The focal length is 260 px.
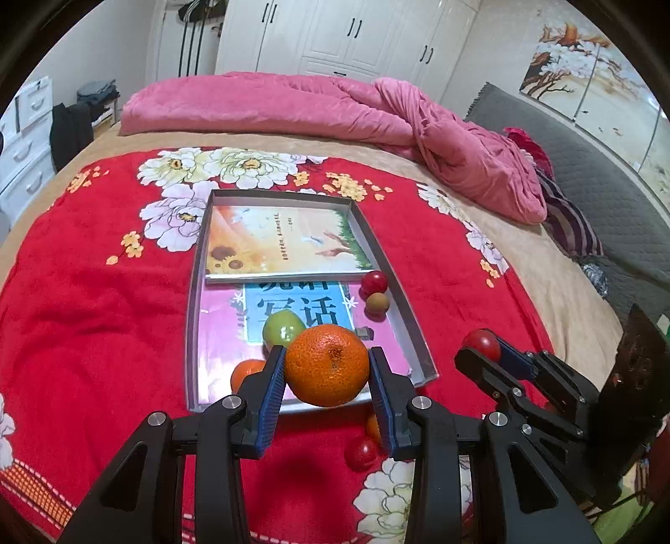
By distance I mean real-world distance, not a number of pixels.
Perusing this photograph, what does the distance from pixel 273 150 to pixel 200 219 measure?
0.317m

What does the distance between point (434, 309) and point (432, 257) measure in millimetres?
107

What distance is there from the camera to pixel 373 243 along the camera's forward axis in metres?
0.351

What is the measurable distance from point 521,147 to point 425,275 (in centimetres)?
157.1

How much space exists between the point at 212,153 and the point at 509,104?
6.957ft

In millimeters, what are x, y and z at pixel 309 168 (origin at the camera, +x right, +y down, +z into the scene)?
(-42, -236, 476)

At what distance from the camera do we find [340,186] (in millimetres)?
462

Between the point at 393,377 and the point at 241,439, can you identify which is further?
the point at 393,377

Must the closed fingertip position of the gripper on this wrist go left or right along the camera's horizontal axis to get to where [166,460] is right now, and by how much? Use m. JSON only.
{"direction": "left", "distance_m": 0.047}

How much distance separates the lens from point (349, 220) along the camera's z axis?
1.297 ft

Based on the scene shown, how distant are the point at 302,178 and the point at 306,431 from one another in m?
0.406

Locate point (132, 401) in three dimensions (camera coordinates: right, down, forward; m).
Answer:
(-0.172, 0.101, 0.159)

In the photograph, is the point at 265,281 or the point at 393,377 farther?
the point at 265,281

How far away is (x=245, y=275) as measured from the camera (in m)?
0.268

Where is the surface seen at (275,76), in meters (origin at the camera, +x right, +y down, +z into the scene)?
(-0.243, -0.939, 0.853)

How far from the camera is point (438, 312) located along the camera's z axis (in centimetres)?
32.6

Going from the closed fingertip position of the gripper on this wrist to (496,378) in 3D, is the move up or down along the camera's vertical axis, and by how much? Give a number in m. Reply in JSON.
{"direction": "down", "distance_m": 0.023}

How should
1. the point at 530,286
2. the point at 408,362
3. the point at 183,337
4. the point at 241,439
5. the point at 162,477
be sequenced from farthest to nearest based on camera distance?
the point at 530,286, the point at 408,362, the point at 183,337, the point at 241,439, the point at 162,477

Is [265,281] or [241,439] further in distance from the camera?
[265,281]

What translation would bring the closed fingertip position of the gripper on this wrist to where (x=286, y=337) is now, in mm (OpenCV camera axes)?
(-36, 8, 83)

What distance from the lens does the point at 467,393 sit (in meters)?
0.254

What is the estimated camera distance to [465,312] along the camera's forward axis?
342mm

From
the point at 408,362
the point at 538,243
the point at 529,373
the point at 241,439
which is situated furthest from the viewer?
the point at 538,243

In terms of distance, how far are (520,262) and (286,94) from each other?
807mm

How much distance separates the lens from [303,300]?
284 millimetres

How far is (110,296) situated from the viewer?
0.210 m

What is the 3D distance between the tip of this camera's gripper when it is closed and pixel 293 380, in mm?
31
